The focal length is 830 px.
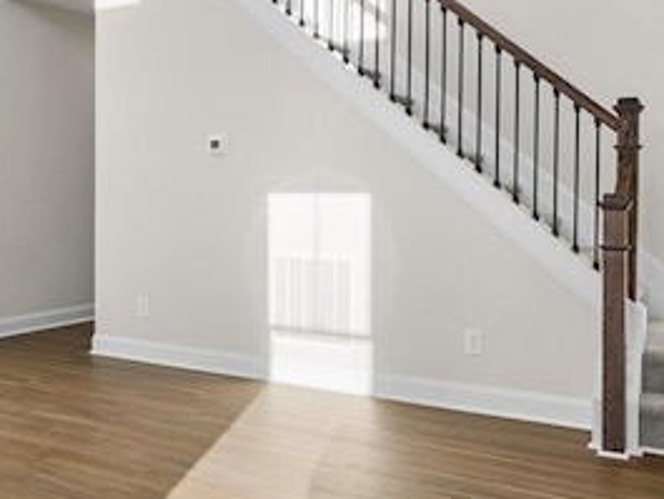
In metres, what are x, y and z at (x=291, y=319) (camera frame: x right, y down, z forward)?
(-0.27, 0.43, 5.22)

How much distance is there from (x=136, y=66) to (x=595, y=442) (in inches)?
145

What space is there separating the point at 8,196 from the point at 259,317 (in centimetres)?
259

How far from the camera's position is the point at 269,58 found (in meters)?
5.21

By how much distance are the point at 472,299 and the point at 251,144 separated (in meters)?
1.66

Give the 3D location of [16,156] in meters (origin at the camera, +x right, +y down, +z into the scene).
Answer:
(-2.61, -0.76, 6.49)

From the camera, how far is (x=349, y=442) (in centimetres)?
404

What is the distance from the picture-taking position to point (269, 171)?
525 centimetres

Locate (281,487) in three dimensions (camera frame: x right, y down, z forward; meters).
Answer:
(-0.22, 0.95, 3.39)

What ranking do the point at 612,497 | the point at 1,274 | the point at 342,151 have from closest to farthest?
the point at 612,497
the point at 342,151
the point at 1,274

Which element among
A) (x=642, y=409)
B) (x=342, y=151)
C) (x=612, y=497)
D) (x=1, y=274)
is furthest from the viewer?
(x=1, y=274)

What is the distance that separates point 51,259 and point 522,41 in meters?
4.15

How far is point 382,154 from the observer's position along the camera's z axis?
4.89 metres

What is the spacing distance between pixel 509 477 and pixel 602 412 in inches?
27.9

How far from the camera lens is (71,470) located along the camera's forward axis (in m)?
3.43

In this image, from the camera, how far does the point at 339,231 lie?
5044mm

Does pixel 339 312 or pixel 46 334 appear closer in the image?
pixel 339 312

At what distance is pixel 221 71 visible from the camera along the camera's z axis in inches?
211

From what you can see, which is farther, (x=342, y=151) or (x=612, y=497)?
(x=342, y=151)

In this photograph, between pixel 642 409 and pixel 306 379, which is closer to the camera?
pixel 642 409

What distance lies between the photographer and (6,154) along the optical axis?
6392mm

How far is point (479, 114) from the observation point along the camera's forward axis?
18.2ft

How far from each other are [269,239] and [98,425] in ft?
5.56
